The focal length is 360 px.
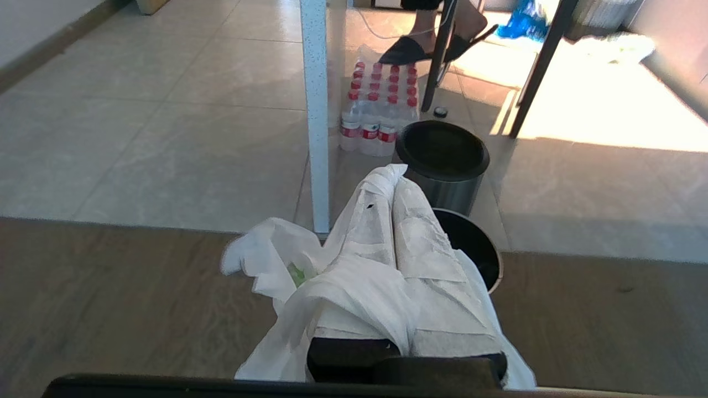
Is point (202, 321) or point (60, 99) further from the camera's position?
point (60, 99)

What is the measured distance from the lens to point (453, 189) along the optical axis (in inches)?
28.66

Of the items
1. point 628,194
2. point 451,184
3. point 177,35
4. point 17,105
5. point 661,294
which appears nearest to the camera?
point 451,184

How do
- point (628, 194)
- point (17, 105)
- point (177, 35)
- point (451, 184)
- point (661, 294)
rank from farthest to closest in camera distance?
point (177, 35) → point (17, 105) → point (628, 194) → point (661, 294) → point (451, 184)

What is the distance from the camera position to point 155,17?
200.2 centimetres

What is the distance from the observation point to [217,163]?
1.19 metres

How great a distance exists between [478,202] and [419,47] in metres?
0.59

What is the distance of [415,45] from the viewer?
126.4 cm

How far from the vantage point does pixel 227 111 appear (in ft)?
4.60

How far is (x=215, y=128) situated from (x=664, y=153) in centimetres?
167.4

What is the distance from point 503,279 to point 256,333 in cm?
62.5

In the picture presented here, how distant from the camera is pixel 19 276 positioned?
2.878 feet

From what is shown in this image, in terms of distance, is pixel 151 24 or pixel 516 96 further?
pixel 151 24

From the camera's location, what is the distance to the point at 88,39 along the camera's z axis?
1.78 metres

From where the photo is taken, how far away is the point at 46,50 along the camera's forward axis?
1624 mm

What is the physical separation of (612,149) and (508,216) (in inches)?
24.35

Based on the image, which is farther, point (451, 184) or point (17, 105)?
point (17, 105)

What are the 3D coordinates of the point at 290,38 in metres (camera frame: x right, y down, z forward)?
(-0.325, -0.879, 1.886)

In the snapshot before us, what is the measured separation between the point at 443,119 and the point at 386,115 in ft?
1.25

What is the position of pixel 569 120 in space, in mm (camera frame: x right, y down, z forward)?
(886, -346, 1451)

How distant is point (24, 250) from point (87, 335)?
342 millimetres

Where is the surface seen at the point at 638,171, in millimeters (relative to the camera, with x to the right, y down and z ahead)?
(1008, -122, 1252)

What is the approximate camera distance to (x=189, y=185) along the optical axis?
43.51 inches
